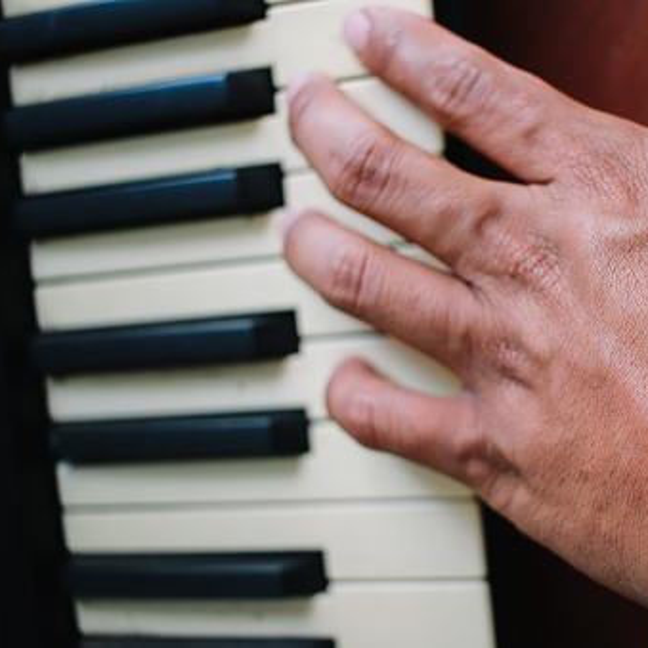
How far does the white piano key near <213, 148> lie from the point of view of this shot in mm? A rough figure will do. Don't use digits.
Answer:
Three hundred thirteen millimetres.
Along the viewing direction, how far away is the point at <522, 237> in mm? A rough figure will do. Don't use digits.
Answer:
Two hundred ninety-four millimetres.
From this vantage point, how far off is the black piano key near <144, 109> in mm? A rough figure will do. Don't use digits.
Answer:
Three hundred twelve millimetres.
Between the white piano key near <213, 148> and the point at <522, 237>, what's the distance in mm? A rough figure will do. Don't use digits.
Answer:
Ninety-three millimetres.
Tell me how far into the scene the point at <431, 14> sits, measured from the camera. (in mm) A rough figure will do. Don't use digits.
Answer:
Two hundred ninety-nine millimetres.
distance camera the point at <293, 413>
(in mm) A rough figure will do. Don't use digits.
Answer:
Three hundred fifteen millimetres.
